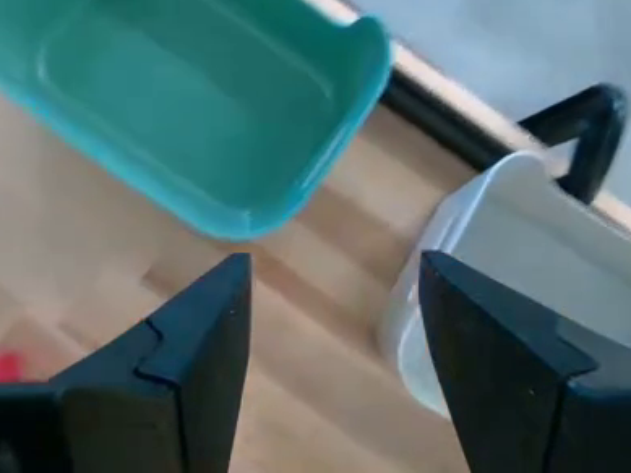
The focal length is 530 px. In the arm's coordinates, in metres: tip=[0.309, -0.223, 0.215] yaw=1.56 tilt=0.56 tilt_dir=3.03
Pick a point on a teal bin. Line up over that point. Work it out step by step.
Teal bin: at (205, 85)
Spot straight below the gripper: (284, 283)
Gap right in the picture ~ -0.054 m
Gap up in the picture ~ 0.126 m
Picture right, in the arm's axes = (cos(yaw), sin(yaw)) = (cos(1.56), sin(1.56)) = (0.011, 1.000)
Picture up, in the arm's axes = (-sin(yaw), cos(yaw)) = (-1.000, 0.011)
Move = gap right * picture right + gap up * picture up = -0.054 * (0.011, 1.000) + 0.126 * (-1.000, 0.011) = (-0.127, -0.053) m
Target = tip + move = (0.309, -0.223) + (-0.127, -0.053) = (0.182, -0.276) m
Length of the move = sqrt((-0.127)**2 + (-0.053)**2) = 0.138 m
Lined up before moving (within 0.02 m)? 0.138 >= 0.02, so no
